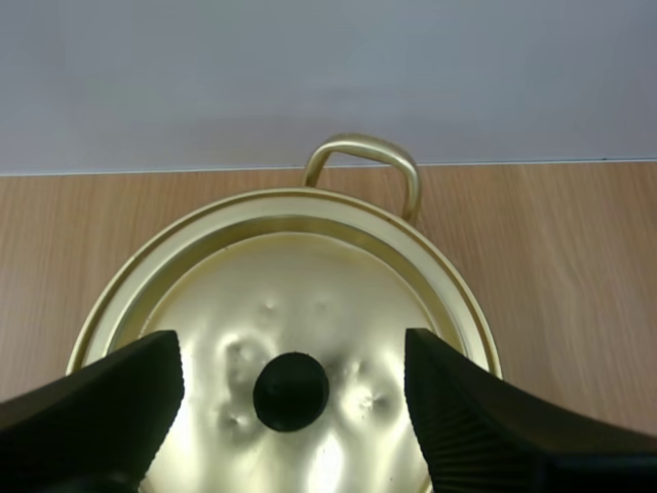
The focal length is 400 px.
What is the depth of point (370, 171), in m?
0.265
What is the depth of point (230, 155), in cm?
24.3
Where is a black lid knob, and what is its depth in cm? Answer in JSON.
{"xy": [293, 390], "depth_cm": 14.6}
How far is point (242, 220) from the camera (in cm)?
17.6
